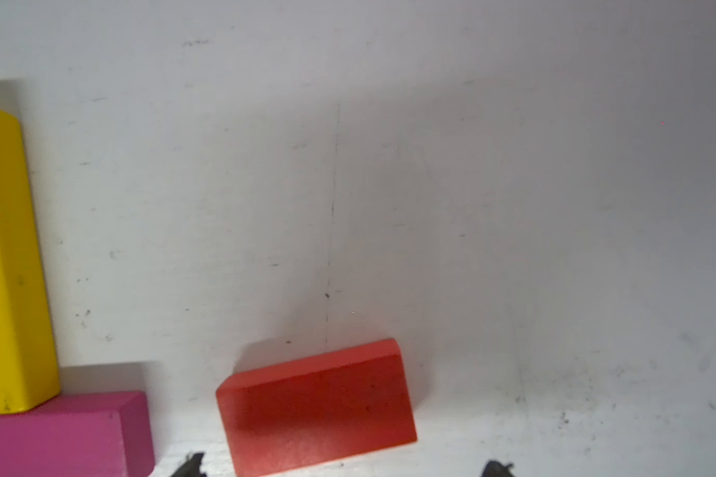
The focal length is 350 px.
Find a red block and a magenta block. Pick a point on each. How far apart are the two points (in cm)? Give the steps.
Red block: at (317, 409), depth ≈ 11.1 cm
Magenta block: at (70, 448), depth ≈ 11.5 cm
Difference in the image plane ≈ 8.3 cm
Depth difference = 11.5 - 11.1 = 0.4 cm
Distance = √(difference in the image plane² + depth difference²) = √(8.3² + 0.4²) = 8.3 cm
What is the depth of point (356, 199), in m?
0.119
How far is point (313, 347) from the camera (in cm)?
12.4
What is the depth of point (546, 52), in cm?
11.5
